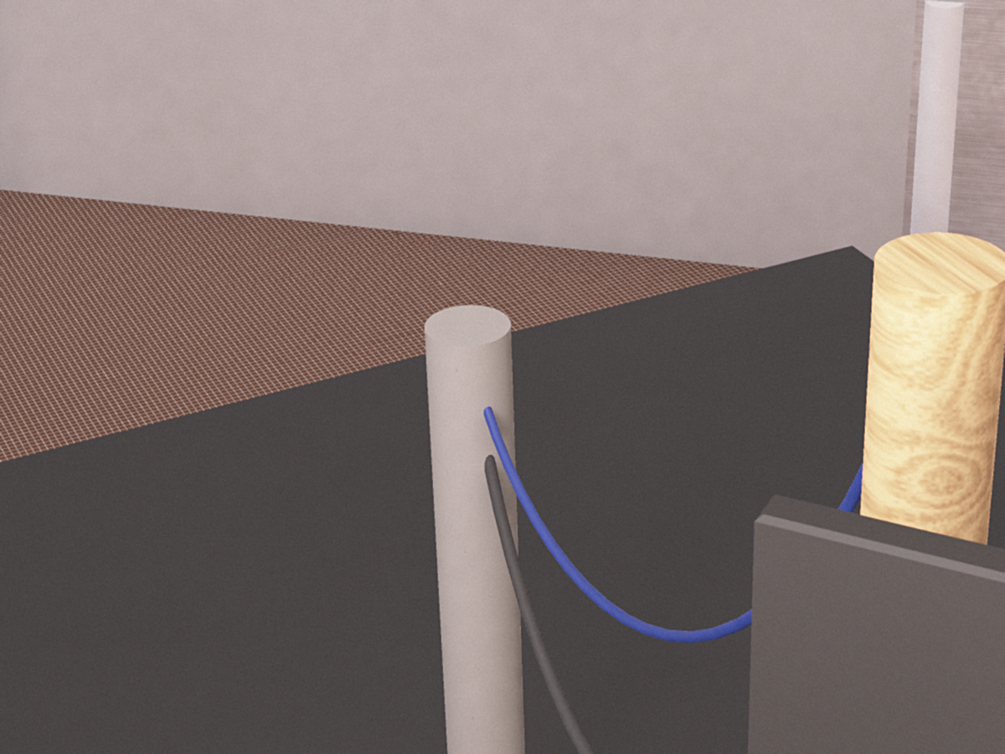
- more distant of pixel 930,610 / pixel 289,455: Pixel 289,455
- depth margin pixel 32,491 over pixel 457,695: 0.401 m
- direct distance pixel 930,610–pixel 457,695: 0.450 m
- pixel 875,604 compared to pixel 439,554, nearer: Pixel 875,604
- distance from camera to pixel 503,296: 3.039 m
